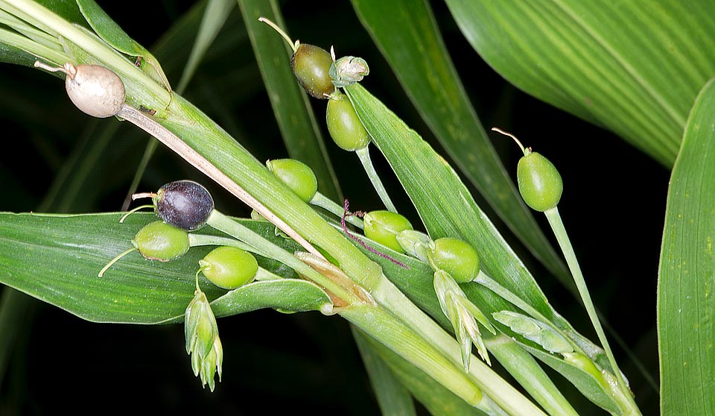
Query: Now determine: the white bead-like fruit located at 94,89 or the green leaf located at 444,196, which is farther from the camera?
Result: The farther one is the green leaf.
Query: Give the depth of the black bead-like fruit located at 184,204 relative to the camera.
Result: Around 14.5 centimetres.
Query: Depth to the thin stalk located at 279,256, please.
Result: It's roughly 15.1 centimetres from the lens.
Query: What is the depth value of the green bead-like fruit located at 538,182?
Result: Depth: 16.1 centimetres.
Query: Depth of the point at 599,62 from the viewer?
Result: The point at 599,62 sits about 22.3 centimetres away.
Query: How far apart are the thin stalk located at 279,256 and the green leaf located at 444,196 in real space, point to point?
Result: Close to 3.2 centimetres.
